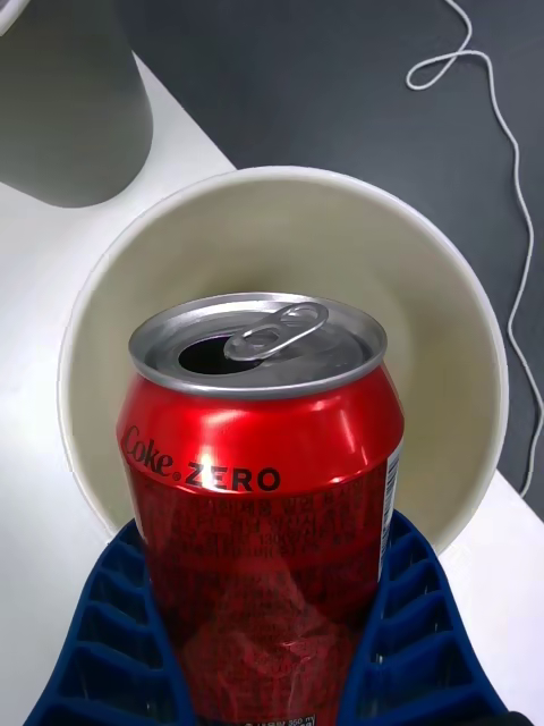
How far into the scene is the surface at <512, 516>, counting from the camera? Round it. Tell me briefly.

Depth: 45 centimeters.

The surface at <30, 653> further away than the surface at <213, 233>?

yes

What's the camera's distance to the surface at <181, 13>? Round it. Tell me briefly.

120 centimeters.

